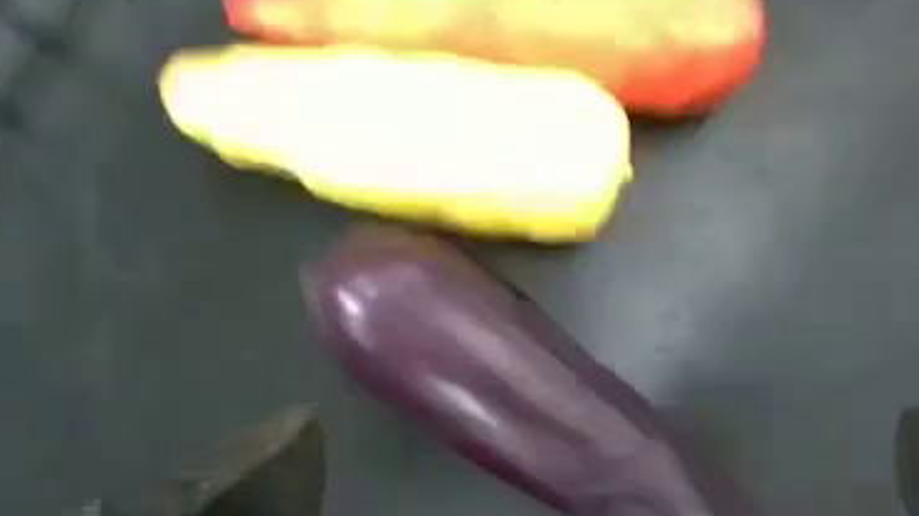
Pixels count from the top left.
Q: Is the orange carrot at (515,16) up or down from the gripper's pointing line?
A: up
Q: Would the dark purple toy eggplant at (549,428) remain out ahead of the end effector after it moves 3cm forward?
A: yes
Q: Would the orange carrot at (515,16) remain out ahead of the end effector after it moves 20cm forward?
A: no
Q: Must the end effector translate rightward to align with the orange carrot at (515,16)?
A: no
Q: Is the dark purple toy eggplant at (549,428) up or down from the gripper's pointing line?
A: down
